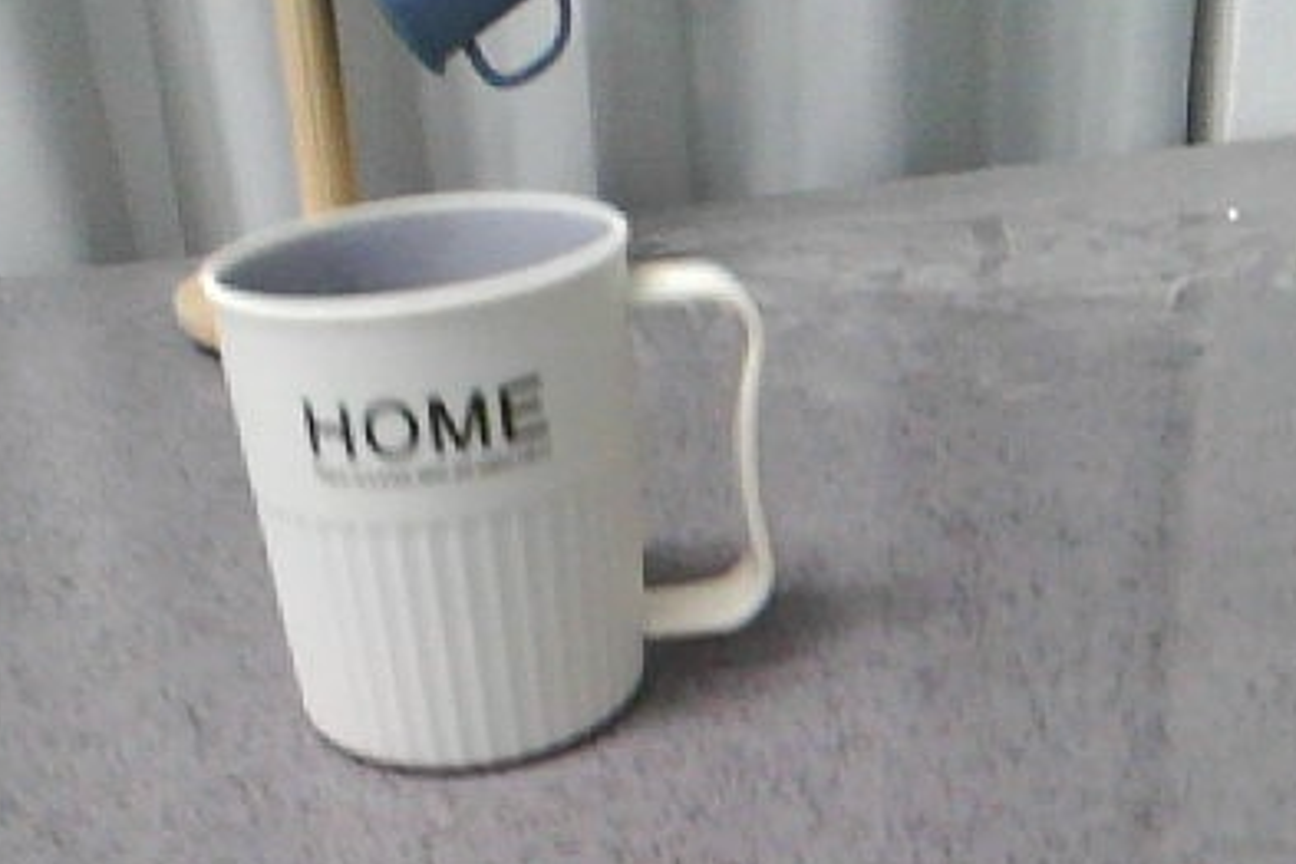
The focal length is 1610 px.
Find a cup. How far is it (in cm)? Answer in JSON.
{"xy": [430, 344], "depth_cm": 27.4}
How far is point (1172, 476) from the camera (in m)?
0.41
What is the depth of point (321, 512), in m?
0.30
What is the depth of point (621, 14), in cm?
69.8
